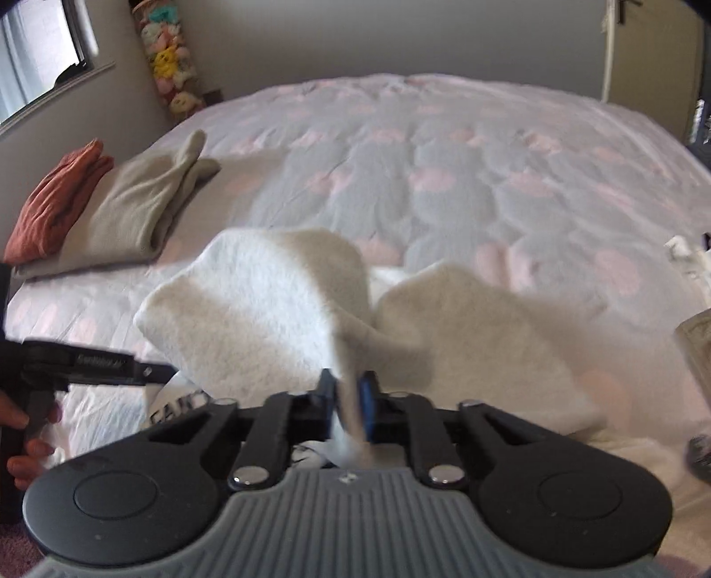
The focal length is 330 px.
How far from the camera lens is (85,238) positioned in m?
0.448

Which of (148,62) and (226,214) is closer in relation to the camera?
(226,214)

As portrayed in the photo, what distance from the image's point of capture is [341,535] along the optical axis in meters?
0.043

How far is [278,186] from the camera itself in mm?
505

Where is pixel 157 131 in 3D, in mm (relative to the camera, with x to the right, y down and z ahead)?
(-1231, -1056, 1675)

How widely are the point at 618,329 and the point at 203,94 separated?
2.401 meters

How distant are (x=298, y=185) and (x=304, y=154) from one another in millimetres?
113

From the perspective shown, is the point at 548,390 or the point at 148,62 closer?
the point at 548,390

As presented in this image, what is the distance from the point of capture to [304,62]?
155.0 cm

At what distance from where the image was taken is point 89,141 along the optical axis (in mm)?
1218

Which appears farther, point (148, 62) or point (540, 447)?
point (148, 62)

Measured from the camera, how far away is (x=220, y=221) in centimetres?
47.3

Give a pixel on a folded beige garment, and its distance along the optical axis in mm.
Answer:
(133, 209), 443 mm

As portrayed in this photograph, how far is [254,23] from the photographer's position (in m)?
1.372

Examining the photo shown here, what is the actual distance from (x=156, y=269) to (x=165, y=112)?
1.965 metres

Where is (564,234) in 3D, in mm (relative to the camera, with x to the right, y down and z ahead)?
(272, -78, 352)

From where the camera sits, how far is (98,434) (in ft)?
0.883

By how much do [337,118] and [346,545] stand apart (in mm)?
766
